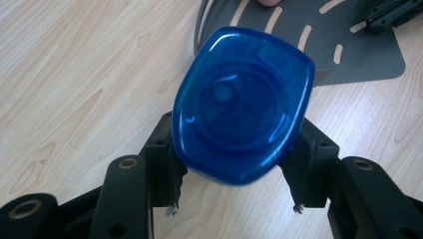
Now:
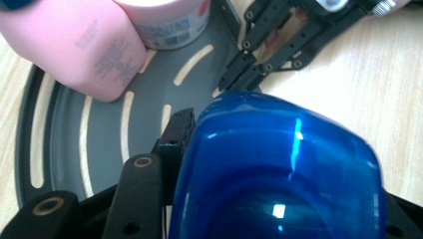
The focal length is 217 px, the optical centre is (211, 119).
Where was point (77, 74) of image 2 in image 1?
out of view
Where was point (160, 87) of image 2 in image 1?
[306, 10]
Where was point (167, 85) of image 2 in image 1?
[312, 10]
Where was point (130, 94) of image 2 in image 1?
[279, 8]
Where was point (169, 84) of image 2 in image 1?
[314, 10]
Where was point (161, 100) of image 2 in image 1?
[304, 20]
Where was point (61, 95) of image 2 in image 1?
out of view
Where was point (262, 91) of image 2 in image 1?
[397, 39]
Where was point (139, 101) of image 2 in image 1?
[285, 16]
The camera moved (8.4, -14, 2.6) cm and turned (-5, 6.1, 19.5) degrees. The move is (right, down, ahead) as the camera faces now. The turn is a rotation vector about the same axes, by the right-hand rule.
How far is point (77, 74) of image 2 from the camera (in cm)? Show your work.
Match in image 1: out of view, so can't triangulate
Depth by eye ~ 14.4 cm
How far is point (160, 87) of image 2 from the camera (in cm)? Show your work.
Match in image 1: (306, 10)
Lens distortion: small
With the camera's turn undone = (306, 10) rotated by (5, -6.1, -19.5) degrees = (239, -33)
Parallax in y = -33 - 87 = -120 px
Pixels from centre = -33 - 119 = -152 px
Depth = (focal length * move down - pixels from centre * move ahead) / parallax = (217 * (-14) - (-152) * 2.6) / (-120) = (-3038 - (-395.2)) / (-120) = -2642.8 / (-120) = 22.0 cm
